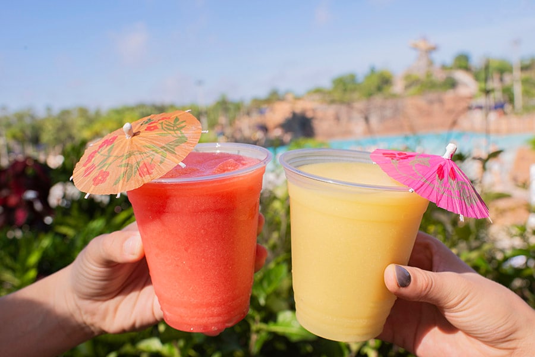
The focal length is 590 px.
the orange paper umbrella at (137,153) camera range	368 millimetres.
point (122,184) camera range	356 millimetres.
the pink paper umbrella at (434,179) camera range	365 millimetres.
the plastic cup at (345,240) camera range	385 millimetres.
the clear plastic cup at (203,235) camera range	389 millimetres.
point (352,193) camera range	373 millimetres.
